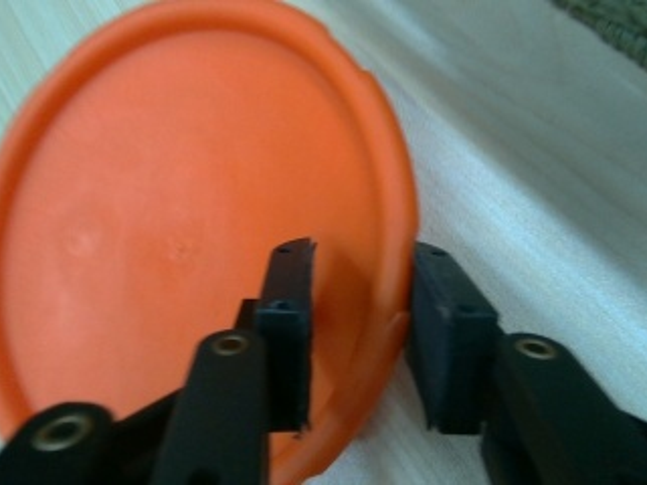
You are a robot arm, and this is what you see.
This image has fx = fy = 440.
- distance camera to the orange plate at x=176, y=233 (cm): 12.5
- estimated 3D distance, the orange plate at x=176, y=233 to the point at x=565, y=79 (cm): 11.6
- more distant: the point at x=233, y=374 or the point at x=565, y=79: point at x=565, y=79
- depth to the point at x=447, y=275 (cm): 7.8
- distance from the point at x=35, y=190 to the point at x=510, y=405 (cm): 16.2
